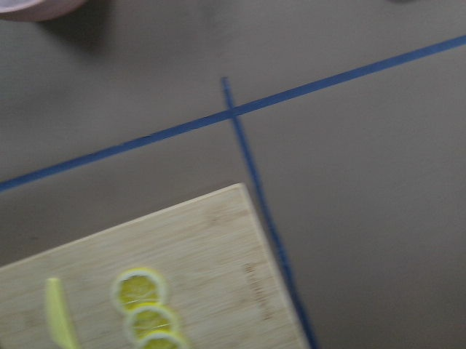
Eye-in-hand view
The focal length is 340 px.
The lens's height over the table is 38.2 cm.
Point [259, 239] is 1.8 cm above the table.
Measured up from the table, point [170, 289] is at 1.7 cm.
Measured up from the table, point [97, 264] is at 1.5 cm.
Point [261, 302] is 1.7 cm above the table.
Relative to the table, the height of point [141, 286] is 2.0 cm.
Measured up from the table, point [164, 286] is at 1.9 cm.
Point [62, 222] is 0.0 cm above the table.
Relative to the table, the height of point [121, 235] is 1.6 cm.
